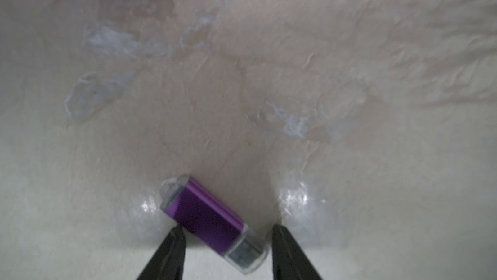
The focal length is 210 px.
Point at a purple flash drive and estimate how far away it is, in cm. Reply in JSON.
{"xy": [189, 204], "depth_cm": 8.5}
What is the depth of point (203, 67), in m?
0.078
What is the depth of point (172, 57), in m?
0.077
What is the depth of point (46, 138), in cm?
8.3
